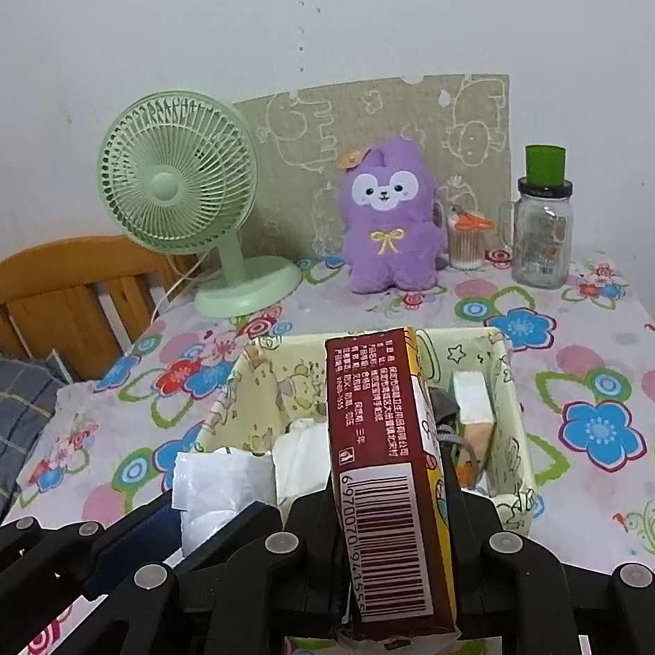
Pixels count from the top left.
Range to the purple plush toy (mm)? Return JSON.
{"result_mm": 543}
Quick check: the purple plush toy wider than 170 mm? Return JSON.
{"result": false}
